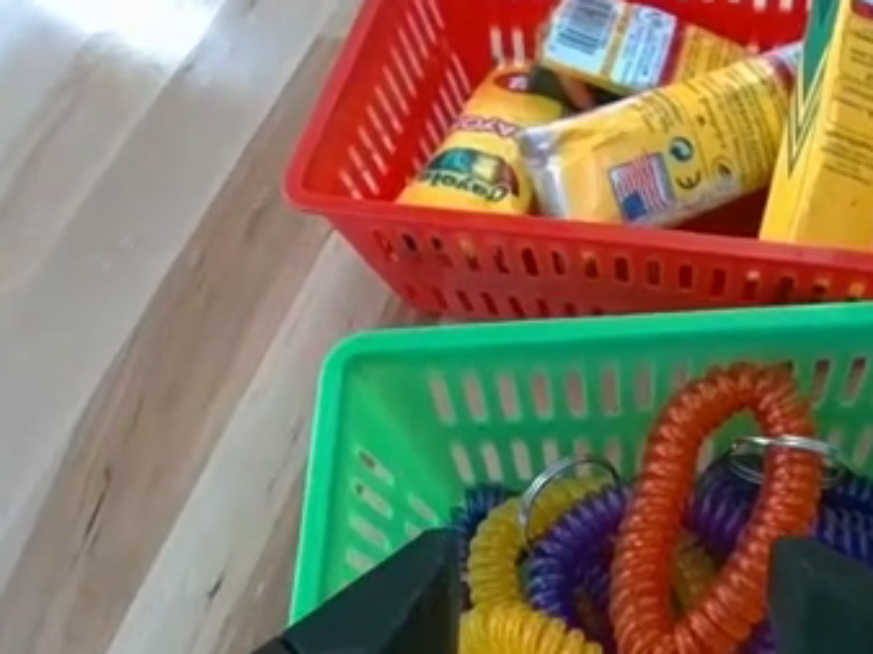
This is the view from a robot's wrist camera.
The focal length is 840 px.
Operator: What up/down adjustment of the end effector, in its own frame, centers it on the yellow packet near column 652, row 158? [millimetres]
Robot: The gripper should go 49 millimetres up.
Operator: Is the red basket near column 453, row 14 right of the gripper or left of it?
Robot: Looks like left.
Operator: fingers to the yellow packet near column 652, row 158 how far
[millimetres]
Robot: About 115 millimetres.
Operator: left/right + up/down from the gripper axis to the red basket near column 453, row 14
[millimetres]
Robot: Move 35 millimetres left and 87 millimetres up.
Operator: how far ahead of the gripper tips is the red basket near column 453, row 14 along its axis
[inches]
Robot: 6.8 inches more.
